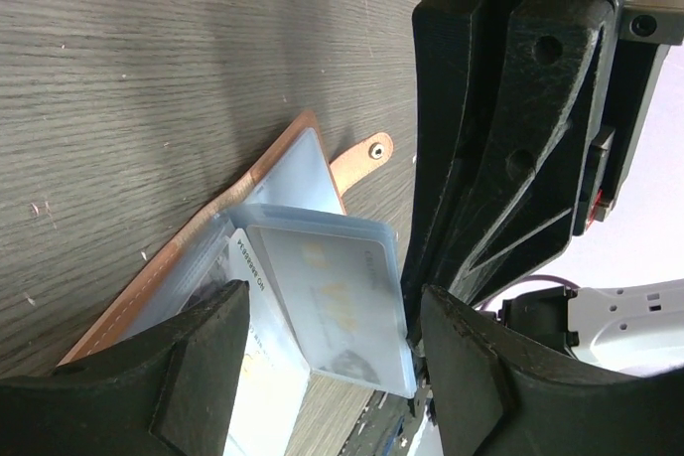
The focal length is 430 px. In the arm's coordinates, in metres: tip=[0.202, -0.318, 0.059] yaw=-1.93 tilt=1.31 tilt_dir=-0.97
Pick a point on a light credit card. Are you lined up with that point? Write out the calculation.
Light credit card: pixel (332, 298)
Spot straight below the gripper: (257, 289)
Gap right in the image ≈ 0.014 m
Gap up in the image ≈ -0.003 m
Image right, in the arm's axes = (cos(yaw), sin(yaw)) = (cos(-1.93), sin(-1.93)) = (-0.352, -0.936)
Image up, in the arm's axes = (-sin(yaw), cos(yaw)) = (0.936, -0.352)
Move = gap right × image right + gap up × image up = 0.014 × (-0.352, -0.936) + (-0.003) × (0.936, -0.352) = (-0.008, -0.012) m
Goal = tip + move = (0.202, -0.318) + (-0.008, -0.012) = (0.194, -0.330) m
Length of the move = √((-0.008)² + (-0.012)²) = 0.014 m
Lined up (within 0.02 m)? 0.014 < 0.02, so yes
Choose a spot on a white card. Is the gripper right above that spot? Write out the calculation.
White card: pixel (262, 368)
Spot straight below the gripper: (257, 289)
Gap right in the image ≈ -0.001 m
Gap up in the image ≈ -0.029 m
Image right, in the arm's axes = (cos(yaw), sin(yaw)) = (cos(-1.93), sin(-1.93)) = (-0.352, -0.936)
Image up, in the arm's axes = (-sin(yaw), cos(yaw)) = (0.936, -0.352)
Move = gap right × image right + gap up × image up = -0.001 × (-0.352, -0.936) + (-0.029) × (0.936, -0.352) = (-0.027, 0.011) m
Goal = tip + move = (0.202, -0.318) + (-0.027, 0.011) = (0.175, -0.307) m
Length of the move = √((-0.027)² + 0.011²) = 0.029 m
Lined up (within 0.02 m)? 0.029 ≥ 0.02, so no
